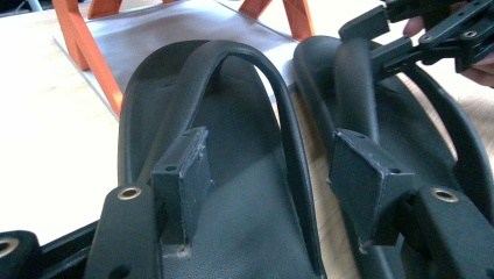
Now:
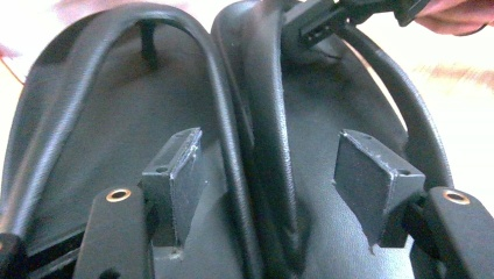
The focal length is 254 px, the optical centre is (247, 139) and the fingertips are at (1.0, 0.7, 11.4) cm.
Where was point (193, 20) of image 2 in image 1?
[265, 56]
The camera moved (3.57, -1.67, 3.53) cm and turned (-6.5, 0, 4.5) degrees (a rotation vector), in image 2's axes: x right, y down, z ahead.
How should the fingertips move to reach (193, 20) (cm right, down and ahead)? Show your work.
Same point in image 1: (265, 56)
Lens distortion: small
With the camera's turn undone = (265, 56) rotated by (6.5, 0, -4.5) degrees = (258, 22)
Parallax in x = 258 - 193 = 65 px
Pixels from centre = 258 - 247 = 11 px
Depth = (focal length * move right - pixels from centre * move ahead) / parallax = (254 * 3.57 - 11 * 3.53) / 65 = (906.78 - 38.83) / 65 = 867.95 / 65 = 13.4 cm
Right of the camera = (x - centre x) * depth / focal length = (193 - 247) * 13.4 / 254 = -2.8 cm
Down from the camera = (y - centre y) * depth / focal length = (20 - 139) * 13.4 / 254 = -6.3 cm
Offset = (right, down, depth) - fingertips = (-2.8, -6.3, 13.4) - (1.0, 0.7, 11.4) = (-3.8, -7.0, 2.0) cm
Between the fingers? no
